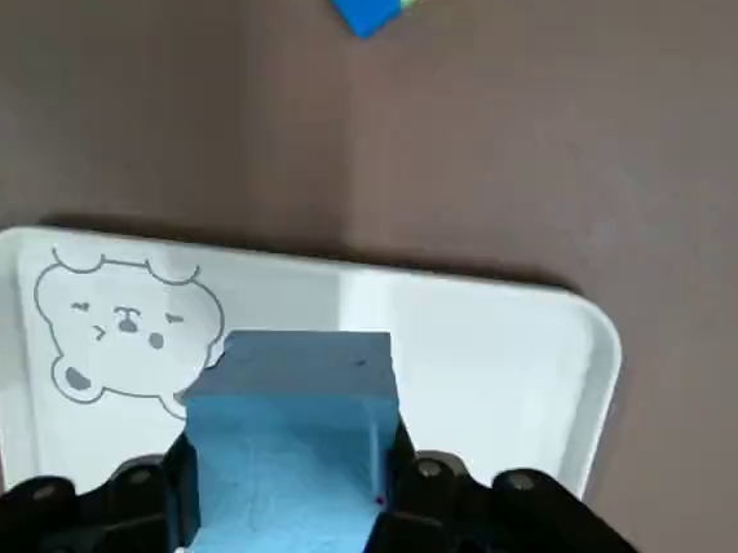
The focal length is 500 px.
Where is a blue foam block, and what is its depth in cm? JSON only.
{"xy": [292, 427], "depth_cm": 11.6}
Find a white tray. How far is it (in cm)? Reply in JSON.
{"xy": [507, 366], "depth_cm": 23.5}
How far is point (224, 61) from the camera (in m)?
0.216
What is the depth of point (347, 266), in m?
0.227
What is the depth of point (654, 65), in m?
0.193
